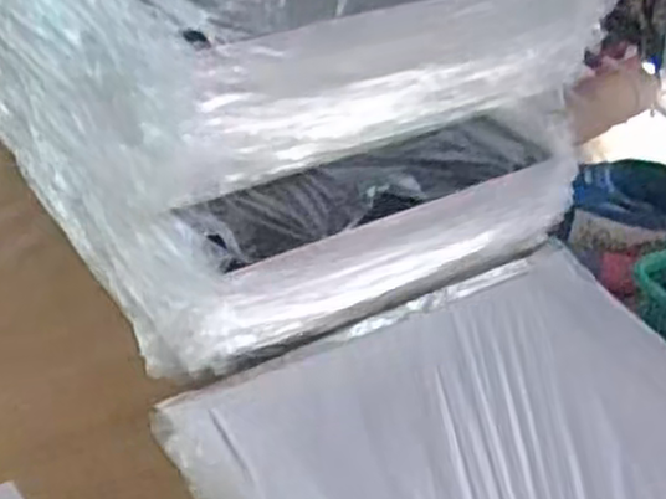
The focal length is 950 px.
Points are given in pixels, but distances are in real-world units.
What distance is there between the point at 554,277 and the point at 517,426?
0.479 feet

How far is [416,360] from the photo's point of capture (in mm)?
588

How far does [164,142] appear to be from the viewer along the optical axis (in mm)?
515

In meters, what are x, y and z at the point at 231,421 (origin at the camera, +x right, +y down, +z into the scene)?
(-0.057, 0.100, 0.548)

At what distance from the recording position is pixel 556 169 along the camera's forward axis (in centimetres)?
67.8

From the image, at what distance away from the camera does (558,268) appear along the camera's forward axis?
654 mm

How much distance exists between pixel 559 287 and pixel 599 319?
0.041 meters

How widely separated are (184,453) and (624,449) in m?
0.246

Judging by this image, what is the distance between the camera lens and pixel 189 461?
1.735ft

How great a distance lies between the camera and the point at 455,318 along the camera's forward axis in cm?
61.9

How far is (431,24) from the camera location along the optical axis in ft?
1.814

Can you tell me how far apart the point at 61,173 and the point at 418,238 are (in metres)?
0.279

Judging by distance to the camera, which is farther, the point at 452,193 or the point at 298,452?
the point at 452,193

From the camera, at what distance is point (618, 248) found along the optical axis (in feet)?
2.490

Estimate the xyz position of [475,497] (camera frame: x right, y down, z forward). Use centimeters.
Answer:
(7.7, 13.3, 49.4)

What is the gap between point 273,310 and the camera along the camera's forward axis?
59.4cm

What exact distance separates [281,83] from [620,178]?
0.375m

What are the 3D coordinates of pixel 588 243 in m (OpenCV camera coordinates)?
(0.208, -0.003, 0.765)

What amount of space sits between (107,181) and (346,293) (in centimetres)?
16.6
